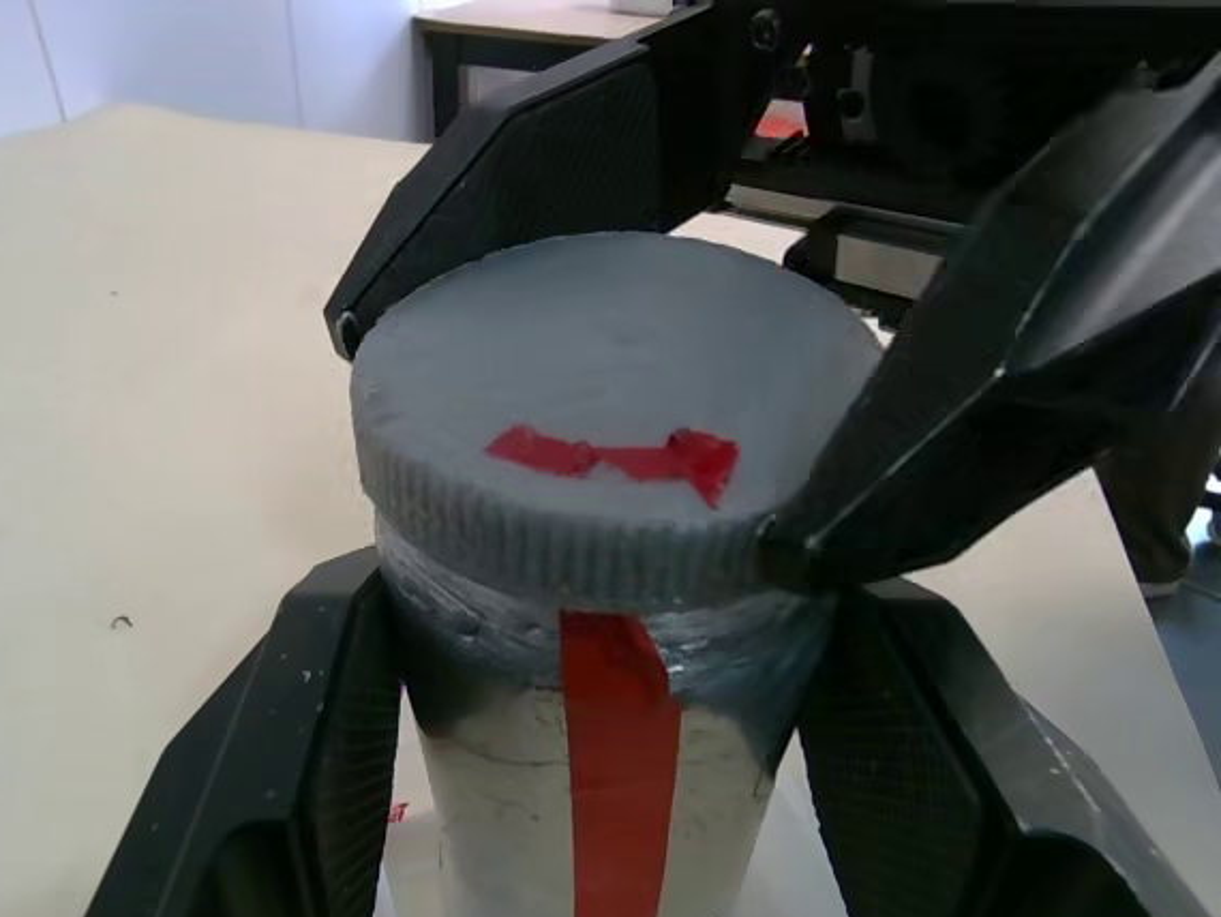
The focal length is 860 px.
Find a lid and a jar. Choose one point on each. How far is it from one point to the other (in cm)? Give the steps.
Lid: pixel (609, 442), depth ~ 6.6 cm
Jar: pixel (579, 855), depth ~ 8.4 cm
Offset in the image plane ~ 4.0 cm
Depth offset = 8.4 - 6.6 = 1.8 cm
Straight-line distance = sqrt(offset in the image plane**2 + depth offset**2) = sqrt(4.0**2 + 1.8**2) = 4.4 cm
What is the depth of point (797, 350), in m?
0.08
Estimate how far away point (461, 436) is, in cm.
6.7
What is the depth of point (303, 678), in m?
0.07
